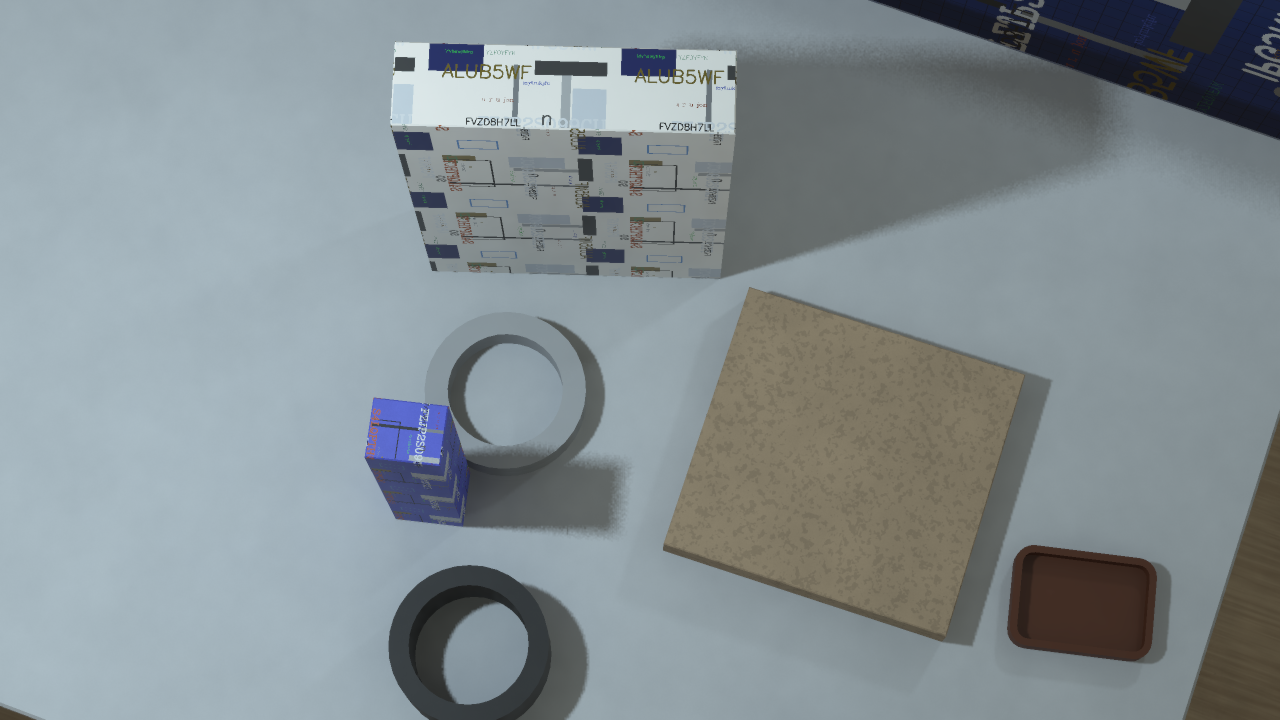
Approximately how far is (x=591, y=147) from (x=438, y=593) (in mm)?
327

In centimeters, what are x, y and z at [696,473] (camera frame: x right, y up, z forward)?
(3.7, -7.4, 164.3)

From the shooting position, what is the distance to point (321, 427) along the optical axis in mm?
1678

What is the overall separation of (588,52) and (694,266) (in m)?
0.28

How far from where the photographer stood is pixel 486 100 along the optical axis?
4.673ft

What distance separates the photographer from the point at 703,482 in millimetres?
1642

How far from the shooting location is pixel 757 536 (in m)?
1.63

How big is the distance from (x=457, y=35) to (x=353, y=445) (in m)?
0.30

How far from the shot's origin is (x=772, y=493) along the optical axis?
1640 millimetres

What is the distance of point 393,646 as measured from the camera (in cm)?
159.3

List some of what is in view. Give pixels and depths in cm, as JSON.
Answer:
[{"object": "tray", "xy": [1082, 603], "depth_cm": 164.5}]

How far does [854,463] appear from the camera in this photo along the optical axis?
1645 mm

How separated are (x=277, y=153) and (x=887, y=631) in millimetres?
527

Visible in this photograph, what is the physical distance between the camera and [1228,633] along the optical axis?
7.742ft

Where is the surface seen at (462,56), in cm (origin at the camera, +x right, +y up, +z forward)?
(-10.1, 17.3, 143.1)

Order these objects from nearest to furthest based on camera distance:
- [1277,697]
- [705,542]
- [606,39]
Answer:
[705,542]
[606,39]
[1277,697]

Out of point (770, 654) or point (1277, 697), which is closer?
point (770, 654)
